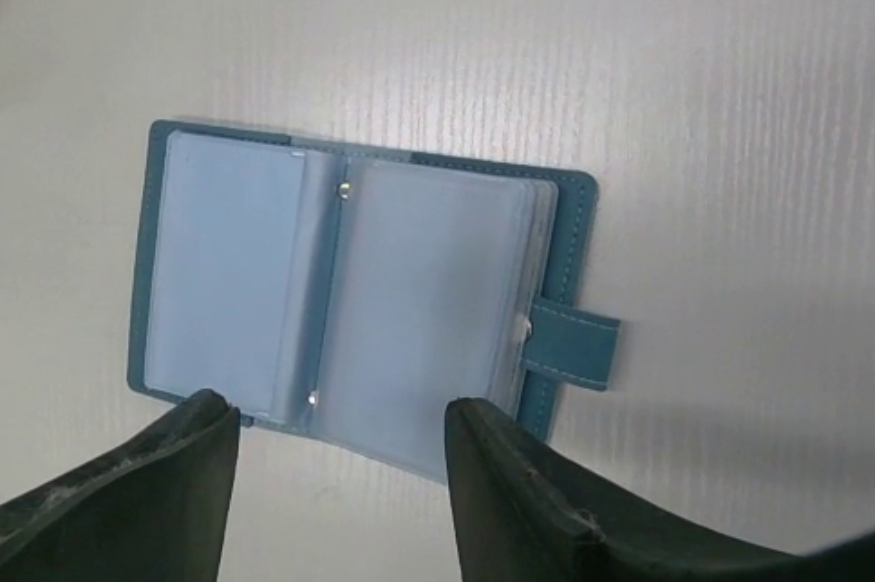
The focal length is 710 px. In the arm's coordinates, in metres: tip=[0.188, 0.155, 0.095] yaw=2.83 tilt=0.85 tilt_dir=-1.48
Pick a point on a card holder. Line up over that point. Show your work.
Card holder: at (348, 288)
Spot straight below the gripper: (439, 355)
Offset right in the picture ≈ -0.033 m
Offset up in the picture ≈ 0.019 m
Picture right, in the arm's axes = (cos(yaw), sin(yaw)) = (cos(2.83), sin(2.83)) = (-0.952, 0.307)
Picture up, in the arm's axes = (-sin(yaw), cos(yaw)) = (-0.307, -0.952)
Move = offset right · picture right + offset up · picture up = -0.033 · (-0.952, 0.307) + 0.019 · (-0.307, -0.952) = (0.026, -0.028) m
New position = tip + move = (0.188, 0.155) + (0.026, -0.028) = (0.214, 0.127) m
Length of the move = √(0.026² + (-0.028)²) = 0.038 m
Lined up to begin with (within 0.02 m)? 0.038 ≥ 0.02, so no
